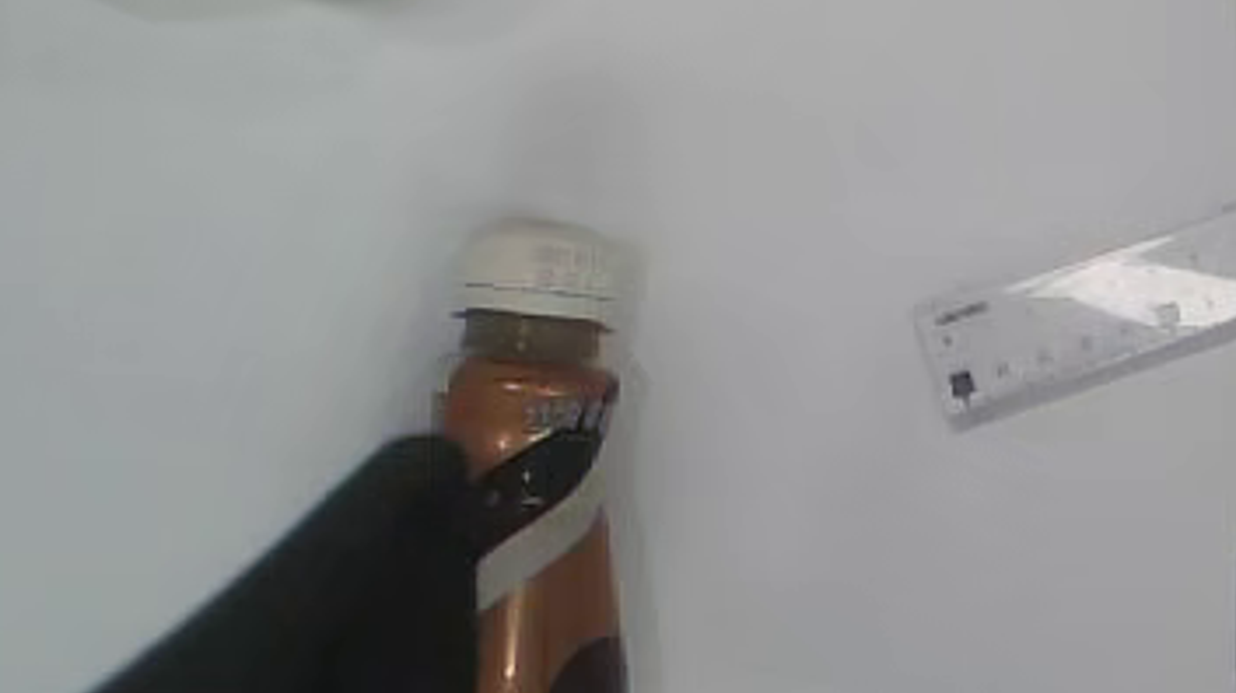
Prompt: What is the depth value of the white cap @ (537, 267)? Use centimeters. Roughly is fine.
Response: 34 centimeters.

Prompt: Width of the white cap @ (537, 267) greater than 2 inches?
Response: No.

